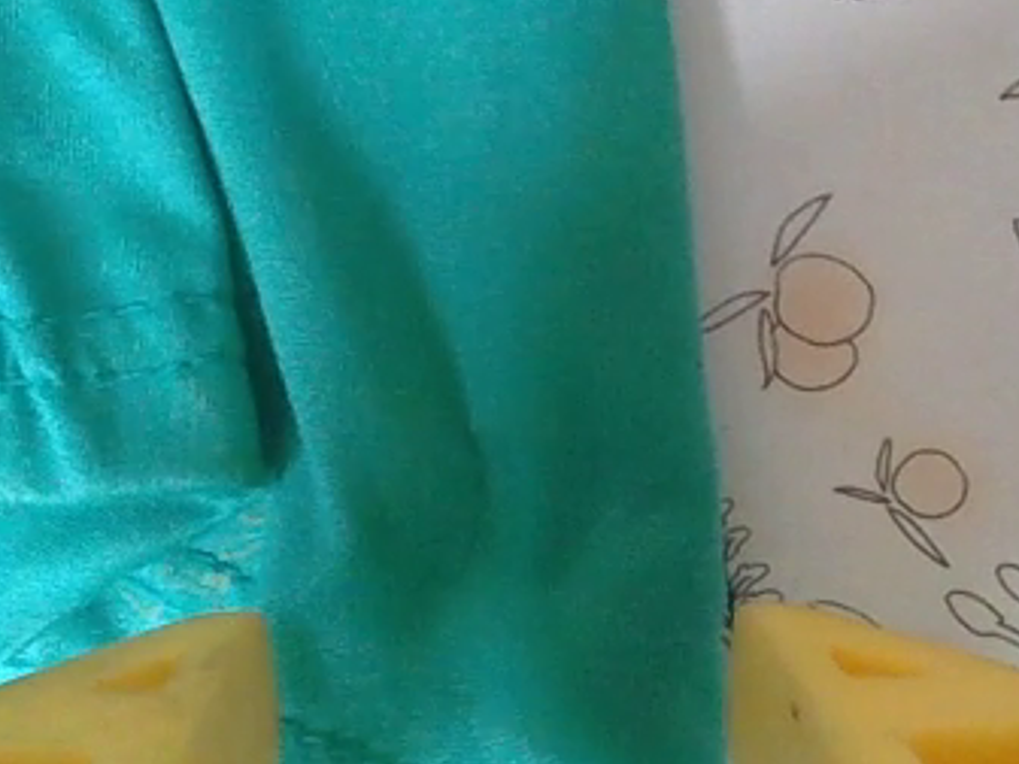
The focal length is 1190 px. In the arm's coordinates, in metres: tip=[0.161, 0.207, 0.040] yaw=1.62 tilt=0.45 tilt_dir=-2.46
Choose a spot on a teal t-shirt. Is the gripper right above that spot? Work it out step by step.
Teal t-shirt: at (98, 144)
Spot straight below the gripper: (564, 557)
Error right in the image ≈ -0.048 m
Error up in the image ≈ 0.040 m
Image right, in the arm's axes = (cos(yaw), sin(yaw)) = (cos(1.62), sin(1.62)) = (-0.049, 0.999)
Image up, in the arm's axes = (-sin(yaw), cos(yaw)) = (-0.999, -0.049)
Move = error right × image right + error up × image up = -0.048 × (-0.049, 0.999) + 0.040 × (-0.999, -0.049) = (-0.038, -0.050) m
Goal = tip + move = (0.161, 0.207) + (-0.038, -0.050) = (0.123, 0.157) m
Length of the move = √((-0.038)² + (-0.050)²) = 0.063 m
Lined up (within 0.02 m)? 0.063 ≥ 0.02, so no
